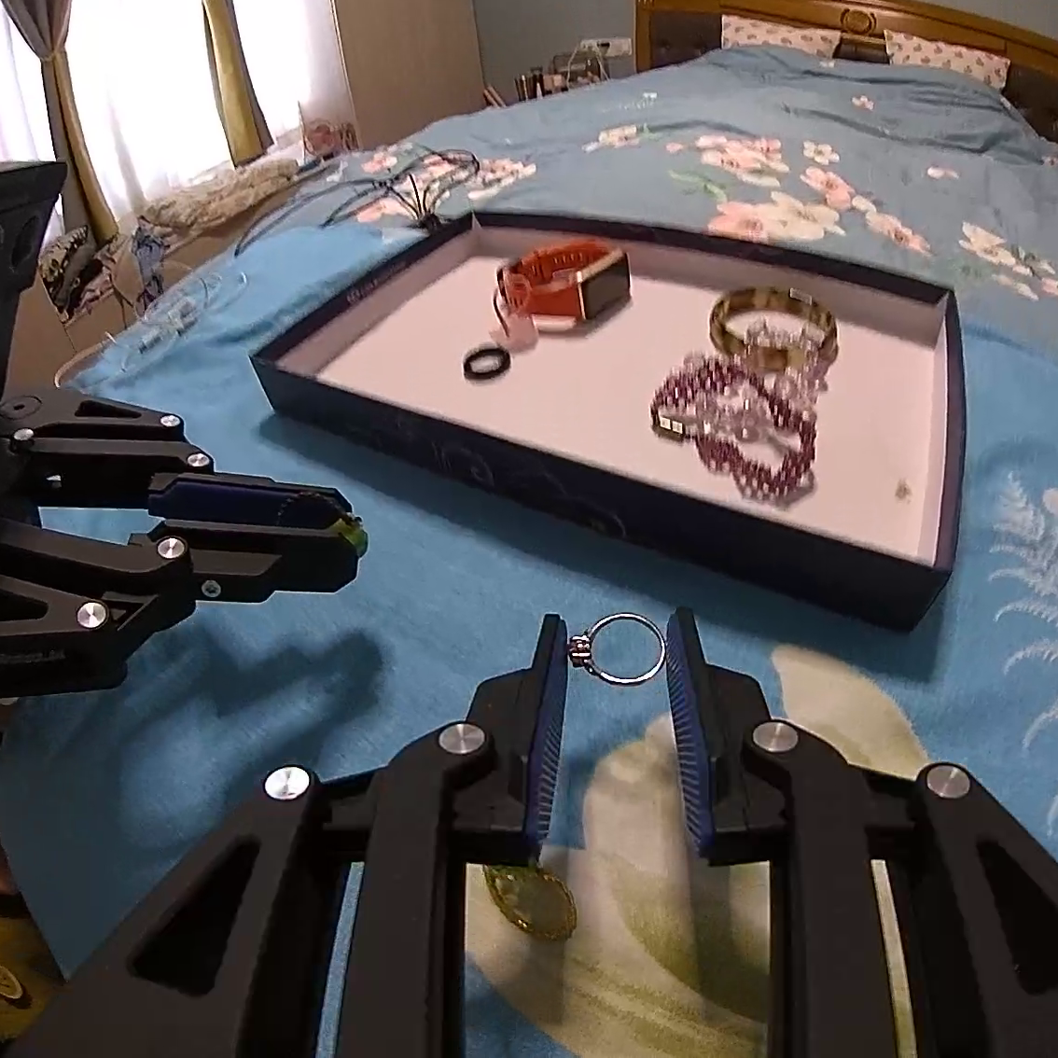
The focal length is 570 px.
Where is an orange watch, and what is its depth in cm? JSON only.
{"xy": [576, 281], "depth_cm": 26.0}
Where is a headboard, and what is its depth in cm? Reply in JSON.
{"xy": [680, 15], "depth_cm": 165.3}
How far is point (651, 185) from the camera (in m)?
0.544
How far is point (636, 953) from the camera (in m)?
0.100
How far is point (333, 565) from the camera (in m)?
0.135
